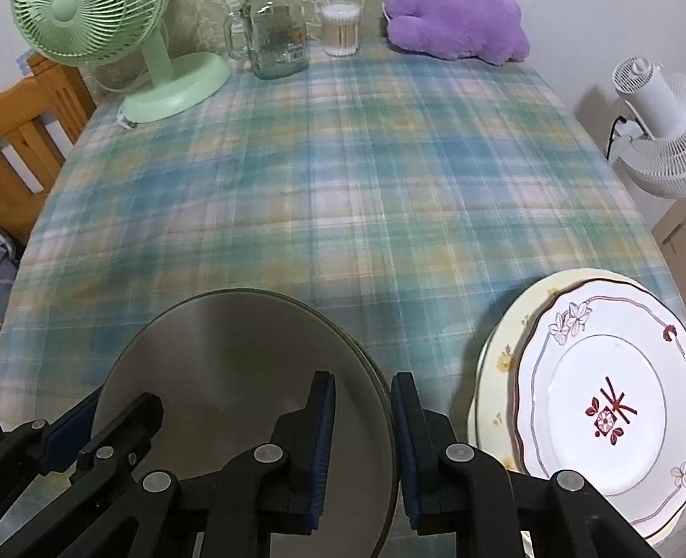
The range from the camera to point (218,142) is 36.2 centimeters.
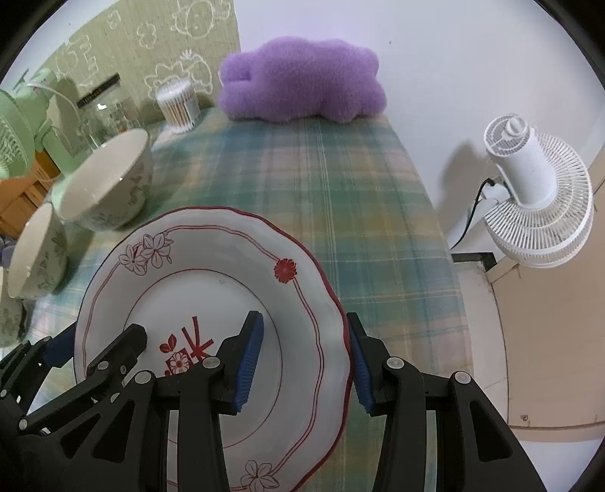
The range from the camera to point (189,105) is 25.1 centimeters.
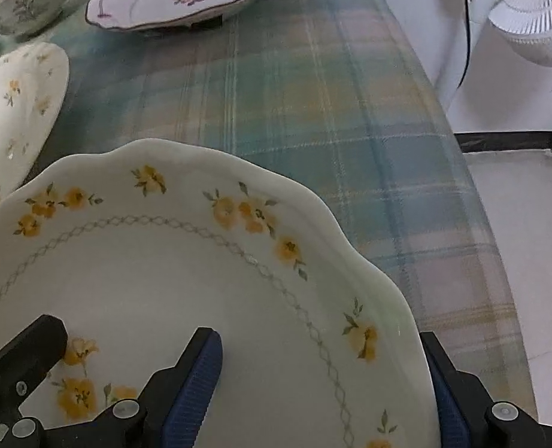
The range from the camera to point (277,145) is 17.7 centimeters.
